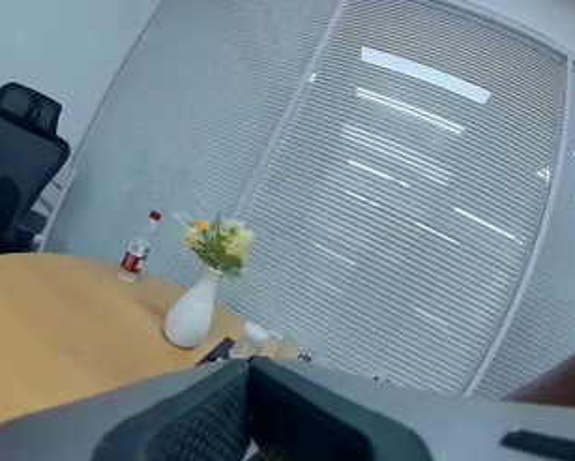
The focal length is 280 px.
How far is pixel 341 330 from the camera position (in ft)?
3.362

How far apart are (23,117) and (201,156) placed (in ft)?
2.797

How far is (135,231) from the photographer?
4.013 ft

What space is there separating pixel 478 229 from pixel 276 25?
125.8 cm

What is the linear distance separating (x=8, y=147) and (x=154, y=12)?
1193 mm

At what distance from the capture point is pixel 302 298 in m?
1.059

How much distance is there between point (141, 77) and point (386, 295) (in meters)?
1.605

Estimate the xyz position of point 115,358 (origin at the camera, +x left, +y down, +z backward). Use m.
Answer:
(0.308, 0.244, -0.439)

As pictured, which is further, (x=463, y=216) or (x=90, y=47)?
(x=90, y=47)

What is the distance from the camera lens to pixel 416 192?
102.1 cm

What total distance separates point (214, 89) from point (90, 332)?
1158mm

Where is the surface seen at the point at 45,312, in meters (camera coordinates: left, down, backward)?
(0.455, 0.167, -0.417)

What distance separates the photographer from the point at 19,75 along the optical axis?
3.071 ft

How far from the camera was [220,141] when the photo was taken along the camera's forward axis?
1180 mm

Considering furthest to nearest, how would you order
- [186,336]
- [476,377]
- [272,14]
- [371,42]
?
[272,14] > [371,42] > [476,377] > [186,336]

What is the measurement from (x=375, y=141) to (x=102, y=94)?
1542 mm

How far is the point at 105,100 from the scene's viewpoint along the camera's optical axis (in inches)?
52.35

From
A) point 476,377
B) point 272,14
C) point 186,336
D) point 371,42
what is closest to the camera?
point 186,336

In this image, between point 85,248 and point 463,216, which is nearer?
point 463,216

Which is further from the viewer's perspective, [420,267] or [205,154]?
[205,154]

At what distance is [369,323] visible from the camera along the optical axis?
1.011 m

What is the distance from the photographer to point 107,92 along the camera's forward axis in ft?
4.379

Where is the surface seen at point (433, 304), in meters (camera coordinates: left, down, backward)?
(-0.528, 0.267, -0.977)
